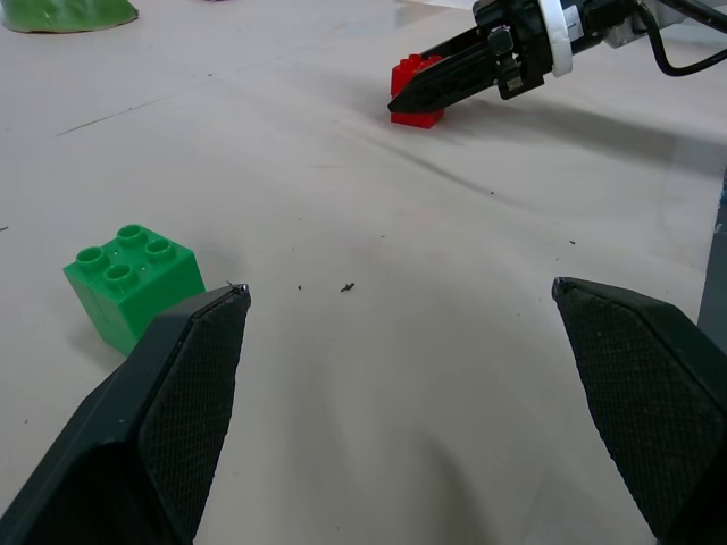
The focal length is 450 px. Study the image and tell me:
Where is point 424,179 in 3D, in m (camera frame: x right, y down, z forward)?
(0.036, -0.056, 0.266)

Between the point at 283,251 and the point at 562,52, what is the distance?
0.20 m

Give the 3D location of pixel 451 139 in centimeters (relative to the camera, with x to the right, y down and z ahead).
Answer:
(6.0, -9.2, 30.7)

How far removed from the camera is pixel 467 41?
0.30m

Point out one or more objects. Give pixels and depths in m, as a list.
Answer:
- green cube (130,278): 0.145 m

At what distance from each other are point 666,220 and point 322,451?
21.8cm

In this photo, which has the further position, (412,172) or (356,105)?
(356,105)

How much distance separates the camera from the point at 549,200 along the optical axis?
0.820ft

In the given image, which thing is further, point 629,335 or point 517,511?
point 517,511

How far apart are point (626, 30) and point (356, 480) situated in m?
0.30

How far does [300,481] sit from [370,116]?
0.896ft

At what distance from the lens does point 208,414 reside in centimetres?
7.5

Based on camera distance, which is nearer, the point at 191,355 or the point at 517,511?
the point at 191,355

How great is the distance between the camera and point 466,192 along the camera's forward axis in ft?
0.84

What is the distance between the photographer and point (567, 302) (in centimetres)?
9.5

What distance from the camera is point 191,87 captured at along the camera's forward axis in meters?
0.39

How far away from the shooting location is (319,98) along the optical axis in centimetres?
36.3

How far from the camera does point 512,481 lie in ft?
0.43
